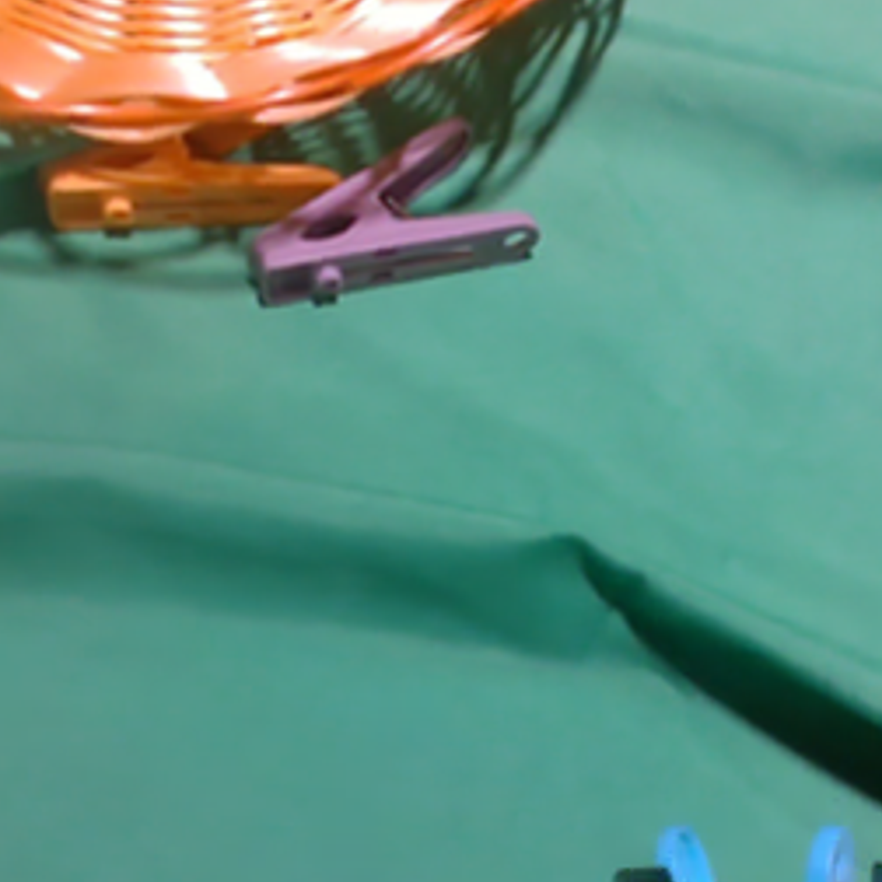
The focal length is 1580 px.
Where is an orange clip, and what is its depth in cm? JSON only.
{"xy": [159, 197], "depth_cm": 30.3}
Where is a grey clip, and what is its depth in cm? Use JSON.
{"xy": [386, 239], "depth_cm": 30.7}
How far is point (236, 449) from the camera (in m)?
0.293
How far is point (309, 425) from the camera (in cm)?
29.7
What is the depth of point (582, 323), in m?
0.316
